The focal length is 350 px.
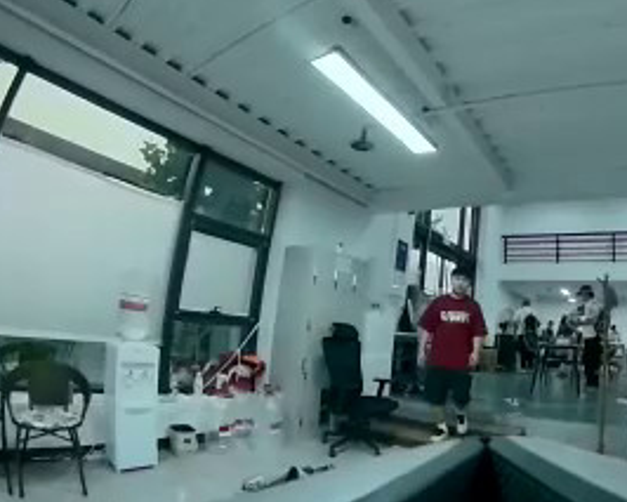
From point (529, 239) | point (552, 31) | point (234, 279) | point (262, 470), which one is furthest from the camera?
point (529, 239)

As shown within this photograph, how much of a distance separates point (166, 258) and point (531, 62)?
3126 millimetres

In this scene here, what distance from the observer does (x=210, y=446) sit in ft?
9.160

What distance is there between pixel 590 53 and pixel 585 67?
5.07 inches

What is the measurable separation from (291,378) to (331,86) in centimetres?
245.0

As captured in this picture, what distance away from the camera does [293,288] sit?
343.2 cm

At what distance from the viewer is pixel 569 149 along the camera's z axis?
2448mm

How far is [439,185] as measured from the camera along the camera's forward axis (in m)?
3.681

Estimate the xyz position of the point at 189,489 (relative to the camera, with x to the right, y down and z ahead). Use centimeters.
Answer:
(-85.3, 139.8, 207.2)

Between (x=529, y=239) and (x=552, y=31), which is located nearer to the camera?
(x=552, y=31)

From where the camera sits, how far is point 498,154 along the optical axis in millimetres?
2891

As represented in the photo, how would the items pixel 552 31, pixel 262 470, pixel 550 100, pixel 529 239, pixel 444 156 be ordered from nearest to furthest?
pixel 552 31 < pixel 550 100 < pixel 262 470 < pixel 444 156 < pixel 529 239

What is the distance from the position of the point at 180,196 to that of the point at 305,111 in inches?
50.59

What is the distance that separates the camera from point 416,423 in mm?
3048

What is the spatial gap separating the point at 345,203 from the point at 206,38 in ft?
7.755

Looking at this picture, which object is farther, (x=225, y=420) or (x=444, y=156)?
(x=444, y=156)

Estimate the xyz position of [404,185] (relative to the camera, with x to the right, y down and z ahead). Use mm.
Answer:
(1020, -783, 4073)

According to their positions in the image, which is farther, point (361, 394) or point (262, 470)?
point (361, 394)

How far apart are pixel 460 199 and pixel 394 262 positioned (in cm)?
152.2

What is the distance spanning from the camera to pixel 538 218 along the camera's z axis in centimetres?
400.7

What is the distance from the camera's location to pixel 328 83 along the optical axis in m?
2.576

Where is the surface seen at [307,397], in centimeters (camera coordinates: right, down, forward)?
(-10.8, 130.1, 320.8)

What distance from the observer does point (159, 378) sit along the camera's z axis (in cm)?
306.0
